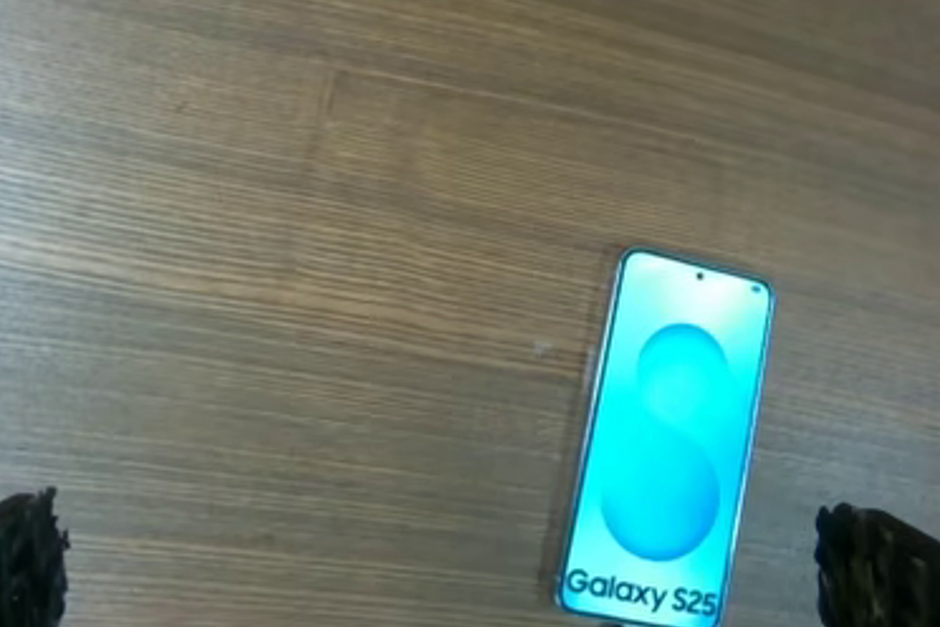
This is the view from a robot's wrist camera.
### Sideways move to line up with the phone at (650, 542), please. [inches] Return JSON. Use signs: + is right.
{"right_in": 3}

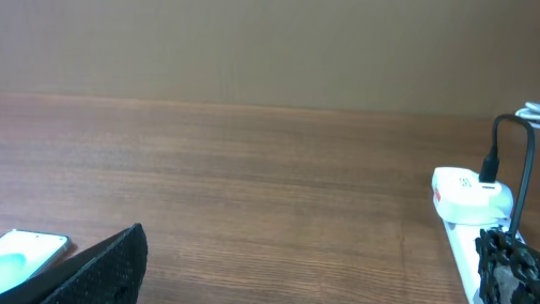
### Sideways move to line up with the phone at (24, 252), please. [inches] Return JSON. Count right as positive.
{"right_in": -11}

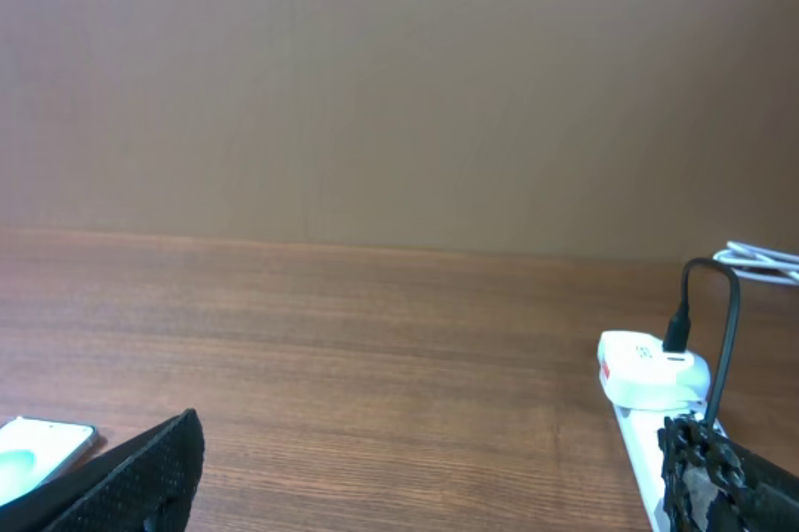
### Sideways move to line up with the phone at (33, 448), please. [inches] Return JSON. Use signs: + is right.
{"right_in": -10}

